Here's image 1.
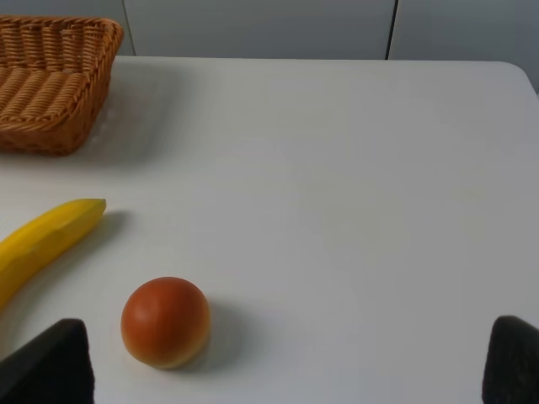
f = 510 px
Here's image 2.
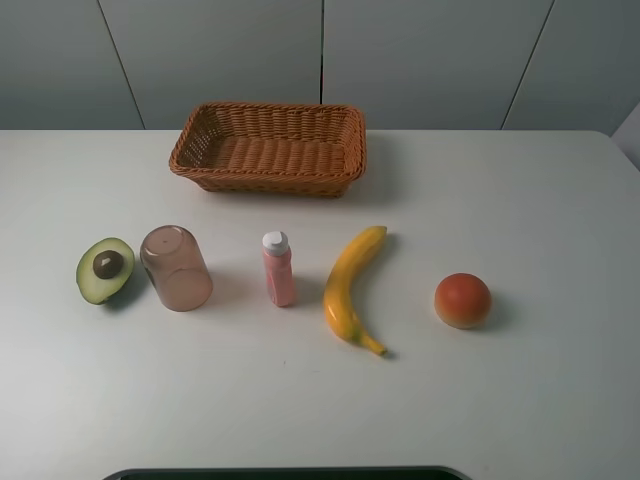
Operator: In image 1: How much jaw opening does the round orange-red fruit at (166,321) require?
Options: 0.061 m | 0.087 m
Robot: 0.061 m
